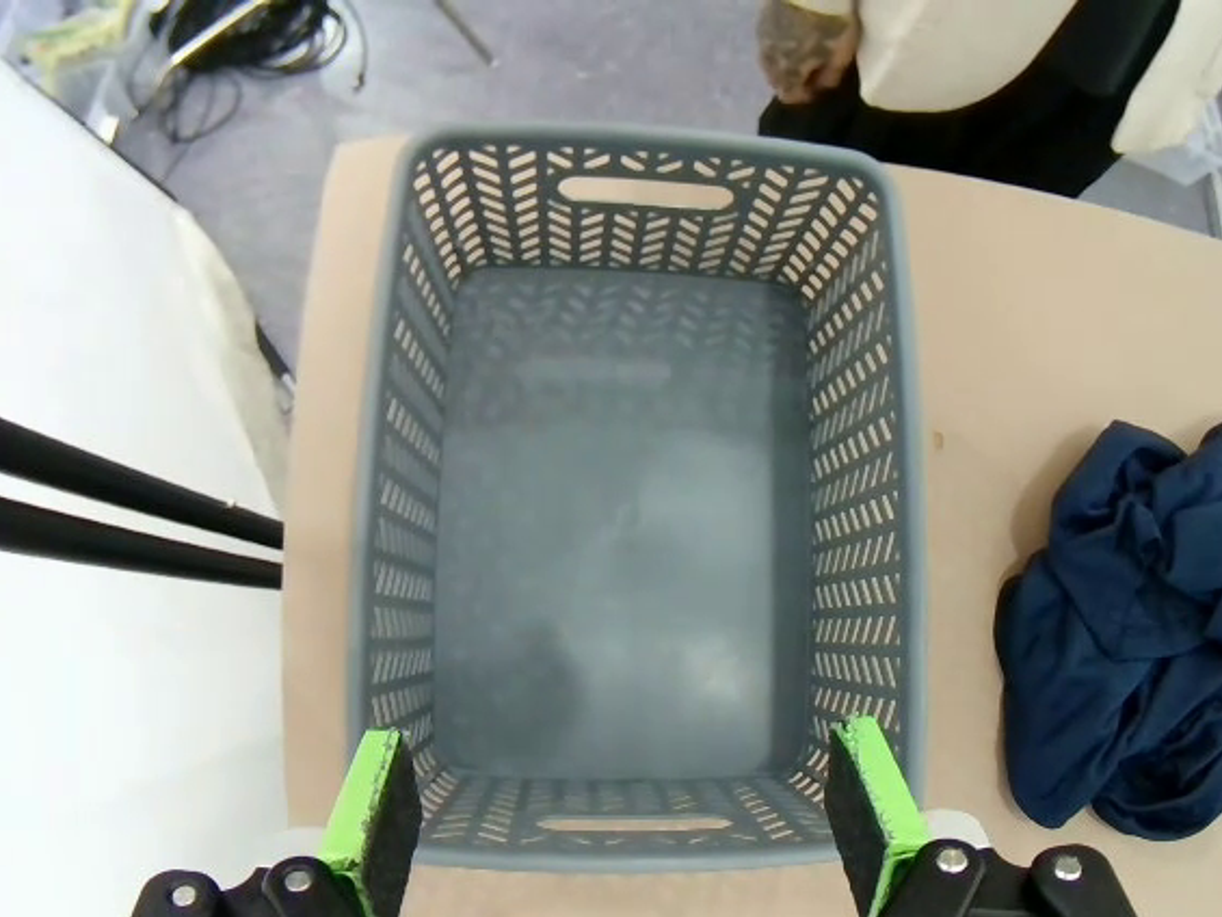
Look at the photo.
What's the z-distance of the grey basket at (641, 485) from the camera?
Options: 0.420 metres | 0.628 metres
0.420 metres

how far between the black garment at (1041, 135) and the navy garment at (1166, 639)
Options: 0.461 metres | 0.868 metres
0.461 metres

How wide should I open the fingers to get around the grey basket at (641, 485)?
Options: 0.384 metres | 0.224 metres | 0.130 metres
0.224 metres

